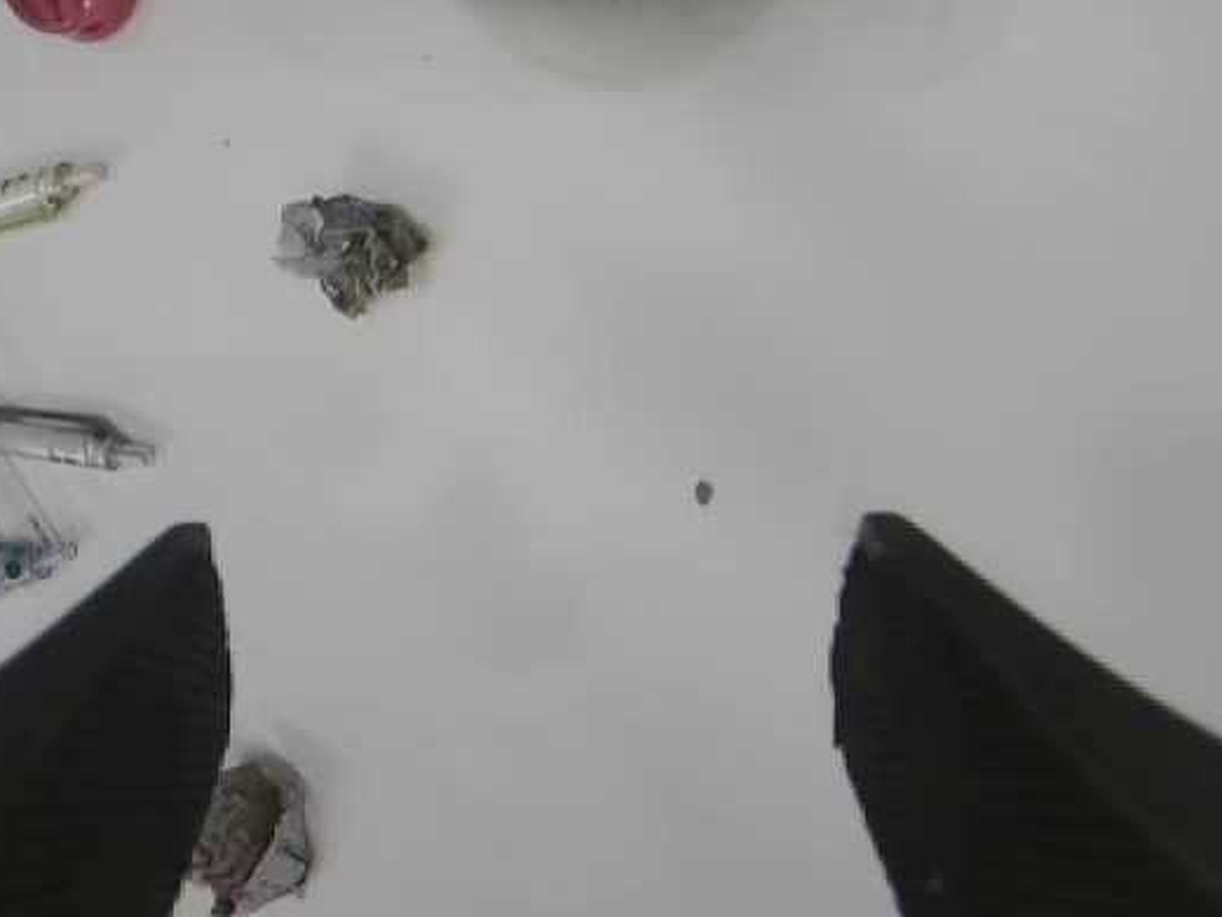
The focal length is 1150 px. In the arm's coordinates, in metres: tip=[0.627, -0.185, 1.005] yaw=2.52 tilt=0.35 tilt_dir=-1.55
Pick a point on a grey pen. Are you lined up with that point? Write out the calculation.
Grey pen: pixel (26, 435)
Going straight down, the gripper lands at: (668, 290)
Offset right in the image: about -0.197 m
Offset up in the image: about -0.049 m
Image right, in the arm's axes = (cos(yaw), sin(yaw)) = (cos(2.52), sin(2.52)) = (-0.813, 0.582)
Image up, in the arm's axes = (-sin(yaw), cos(yaw)) = (-0.582, -0.813)
Move = offset right * image right + offset up * image up = -0.197 * (-0.813, 0.582) + (-0.049) * (-0.582, -0.813) = (0.189, -0.075) m
New position = tip + move = (0.627, -0.185) + (0.189, -0.075) = (0.816, -0.260) m
Distance to move = sqrt(0.189^2 + (-0.075)^2) = 0.203 m
Lined up (within 0.02 m)? 0.203 >= 0.02, so no
